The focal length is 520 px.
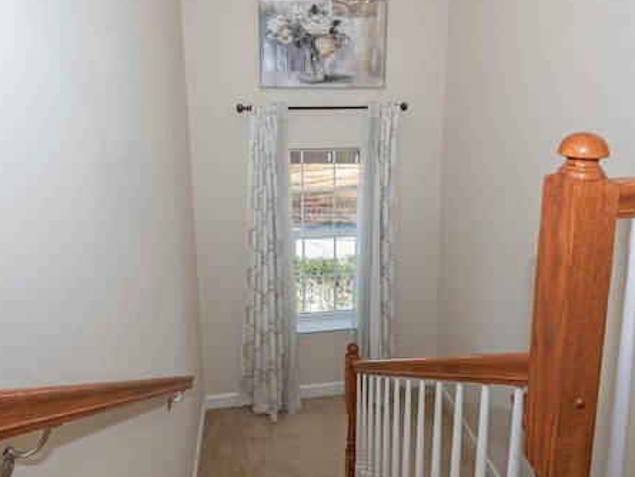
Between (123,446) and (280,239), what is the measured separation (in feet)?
7.58

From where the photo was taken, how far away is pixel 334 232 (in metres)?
4.34

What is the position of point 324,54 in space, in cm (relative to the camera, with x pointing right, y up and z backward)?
(5, 136, -381)

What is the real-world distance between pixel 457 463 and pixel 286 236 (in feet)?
8.96

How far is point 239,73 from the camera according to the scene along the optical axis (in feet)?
12.3

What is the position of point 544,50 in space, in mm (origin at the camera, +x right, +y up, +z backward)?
(1179, 976, -2690)

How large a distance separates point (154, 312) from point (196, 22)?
2236 millimetres

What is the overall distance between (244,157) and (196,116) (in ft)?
1.52

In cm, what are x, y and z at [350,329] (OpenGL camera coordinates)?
(28, -76, -444)

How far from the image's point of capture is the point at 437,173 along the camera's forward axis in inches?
165

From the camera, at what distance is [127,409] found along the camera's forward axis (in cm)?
188

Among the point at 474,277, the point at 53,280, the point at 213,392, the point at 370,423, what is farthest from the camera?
the point at 213,392

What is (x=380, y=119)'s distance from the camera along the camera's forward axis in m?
3.93

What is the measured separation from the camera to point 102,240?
1.65 metres

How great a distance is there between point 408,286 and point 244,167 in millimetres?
1676

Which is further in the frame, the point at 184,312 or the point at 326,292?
the point at 326,292

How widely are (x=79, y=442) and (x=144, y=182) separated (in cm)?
114

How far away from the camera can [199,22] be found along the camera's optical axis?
3607mm

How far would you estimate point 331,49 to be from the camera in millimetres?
3812

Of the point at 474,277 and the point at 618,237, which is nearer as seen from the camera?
the point at 618,237

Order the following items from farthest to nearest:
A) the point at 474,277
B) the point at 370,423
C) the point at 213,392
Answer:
the point at 213,392
the point at 474,277
the point at 370,423

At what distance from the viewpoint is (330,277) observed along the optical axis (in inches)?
175

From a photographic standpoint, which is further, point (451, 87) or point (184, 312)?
point (451, 87)
